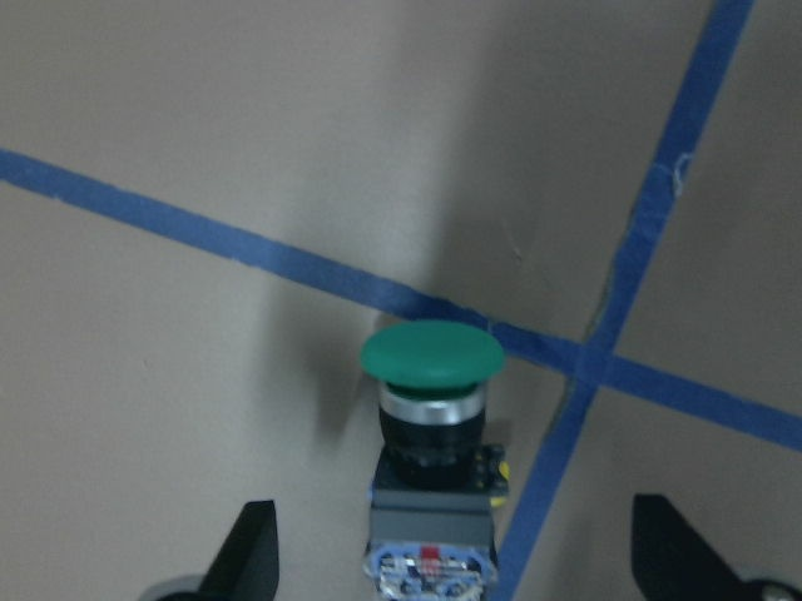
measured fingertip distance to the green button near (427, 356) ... 4.6 centimetres
